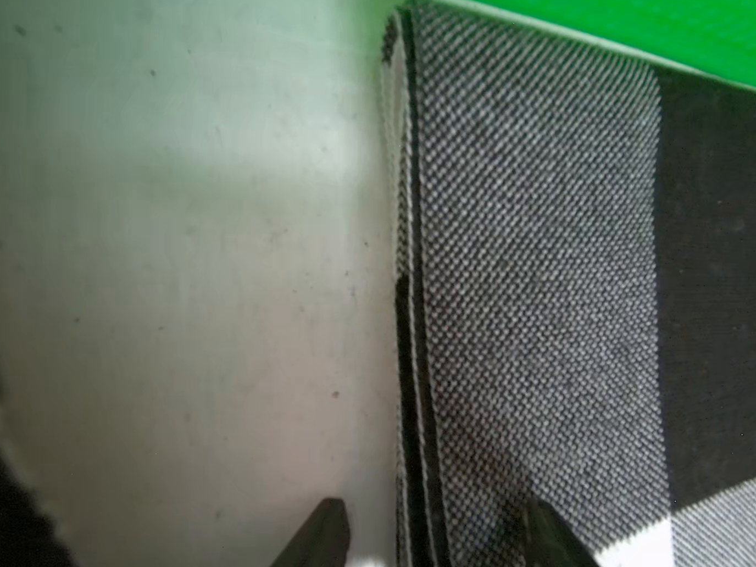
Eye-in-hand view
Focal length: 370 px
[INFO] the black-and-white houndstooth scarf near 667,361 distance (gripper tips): 8 cm
